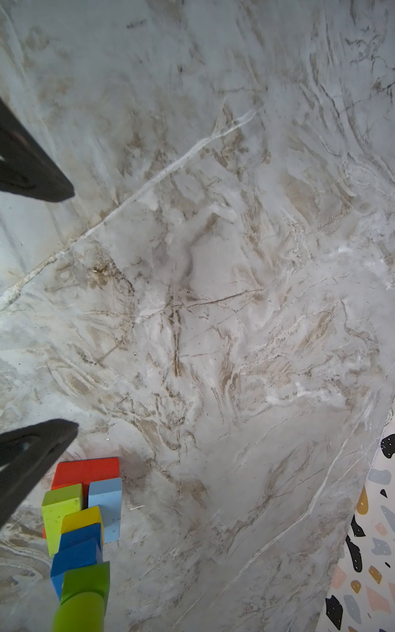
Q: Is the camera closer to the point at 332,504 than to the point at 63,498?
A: no
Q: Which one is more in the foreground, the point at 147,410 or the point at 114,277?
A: point at 114,277
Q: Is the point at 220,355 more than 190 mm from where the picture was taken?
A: yes
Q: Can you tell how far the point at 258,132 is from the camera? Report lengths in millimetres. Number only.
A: 228
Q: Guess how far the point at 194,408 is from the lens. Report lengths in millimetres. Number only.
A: 275
